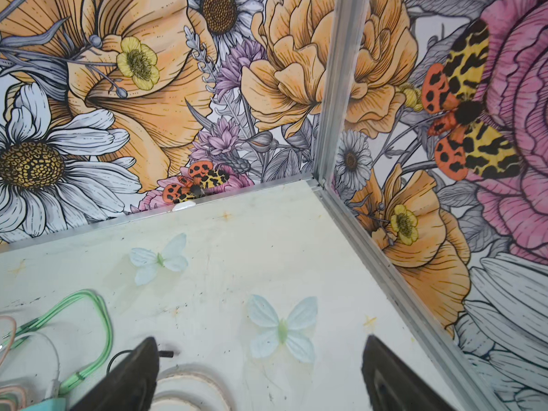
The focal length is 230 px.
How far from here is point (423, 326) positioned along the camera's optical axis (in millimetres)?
339

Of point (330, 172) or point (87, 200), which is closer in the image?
point (87, 200)

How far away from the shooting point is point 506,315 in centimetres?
28.2

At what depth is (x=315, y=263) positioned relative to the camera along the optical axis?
0.392 metres

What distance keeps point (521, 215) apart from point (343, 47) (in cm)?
34.9

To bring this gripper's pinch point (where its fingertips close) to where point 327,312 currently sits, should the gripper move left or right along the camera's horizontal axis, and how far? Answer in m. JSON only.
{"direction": "right", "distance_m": 0.084}

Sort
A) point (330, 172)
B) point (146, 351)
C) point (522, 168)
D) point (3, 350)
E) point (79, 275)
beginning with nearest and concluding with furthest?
point (146, 351) < point (522, 168) < point (3, 350) < point (79, 275) < point (330, 172)

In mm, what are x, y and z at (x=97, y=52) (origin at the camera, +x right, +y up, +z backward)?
(-256, 206, -328)

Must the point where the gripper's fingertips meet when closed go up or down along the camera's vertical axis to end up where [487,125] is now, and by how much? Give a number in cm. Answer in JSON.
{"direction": "up", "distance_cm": 13.5}

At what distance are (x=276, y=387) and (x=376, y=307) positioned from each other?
17.6cm

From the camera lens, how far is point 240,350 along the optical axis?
0.296 m

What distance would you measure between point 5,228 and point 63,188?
14.8cm

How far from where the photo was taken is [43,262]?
0.388 m

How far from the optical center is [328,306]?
340 millimetres

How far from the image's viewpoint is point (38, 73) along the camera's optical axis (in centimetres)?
31.6

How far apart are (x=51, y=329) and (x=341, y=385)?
16.13 inches

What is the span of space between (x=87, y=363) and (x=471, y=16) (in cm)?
59.0

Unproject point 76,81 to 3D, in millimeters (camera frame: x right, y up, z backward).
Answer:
(-299, 174, -338)

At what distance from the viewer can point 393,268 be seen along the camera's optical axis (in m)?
0.442

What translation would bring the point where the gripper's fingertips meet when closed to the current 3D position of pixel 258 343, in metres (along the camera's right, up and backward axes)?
(-0.015, -0.120, -0.212)

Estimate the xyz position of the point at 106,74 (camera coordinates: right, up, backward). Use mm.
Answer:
(-257, 187, -345)

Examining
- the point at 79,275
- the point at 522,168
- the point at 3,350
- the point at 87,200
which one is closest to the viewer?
the point at 522,168

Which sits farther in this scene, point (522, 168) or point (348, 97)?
point (348, 97)

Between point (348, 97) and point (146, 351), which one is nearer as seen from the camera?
point (146, 351)

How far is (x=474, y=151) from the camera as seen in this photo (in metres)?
0.283

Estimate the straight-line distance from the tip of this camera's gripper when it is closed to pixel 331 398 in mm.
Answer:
244

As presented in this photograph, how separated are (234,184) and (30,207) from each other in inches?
15.76
